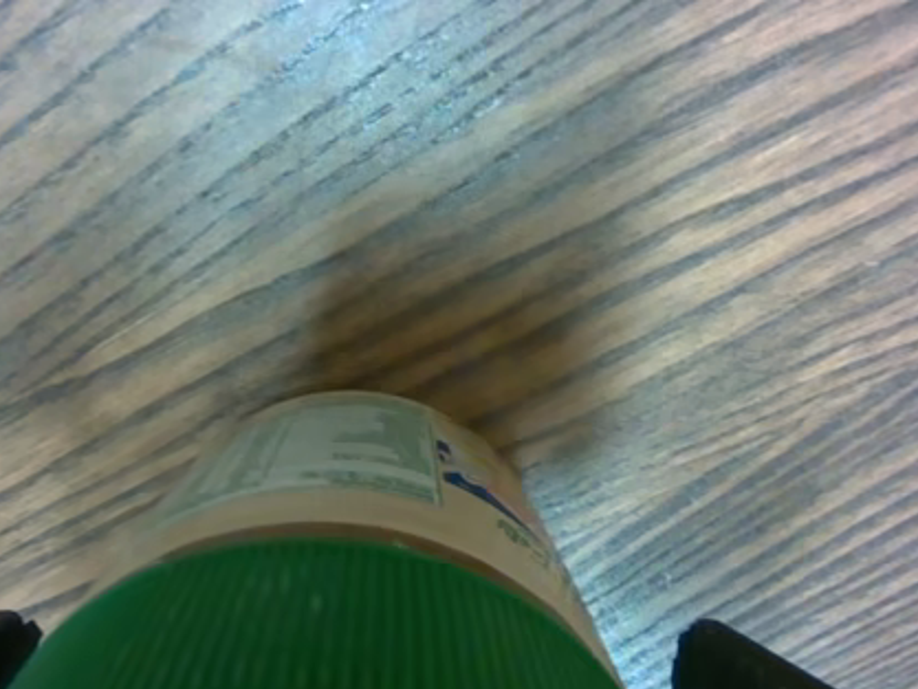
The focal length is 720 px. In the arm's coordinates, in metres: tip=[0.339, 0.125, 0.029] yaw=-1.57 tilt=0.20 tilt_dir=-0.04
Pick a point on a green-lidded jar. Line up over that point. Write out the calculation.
Green-lidded jar: pixel (340, 641)
Where the gripper would land: (372, 540)
Error right in the image ≈ -0.002 m
Error up in the image ≈ 0.022 m (measured in the arm's xy plane; from this camera angle, the point appears below the landing spot)
Image right, in the arm's axes = (cos(yaw), sin(yaw)) = (cos(-1.57), sin(-1.57)) = (0.001, -1.000)
Image up, in the arm's axes = (-sin(yaw), cos(yaw)) = (1.000, 0.001)
Move = error right × image right + error up × image up = -0.002 × (0.001, -1.000) + 0.022 × (1.000, 0.001) = (0.022, 0.002) m
New position = tip + move = (0.339, 0.125) + (0.022, 0.002) = (0.361, 0.127) m
Distance to move = √(0.022² + 0.002²) = 0.022 m
Lined up to begin with (within 0.02 m)? 0.022 ≥ 0.02, so no
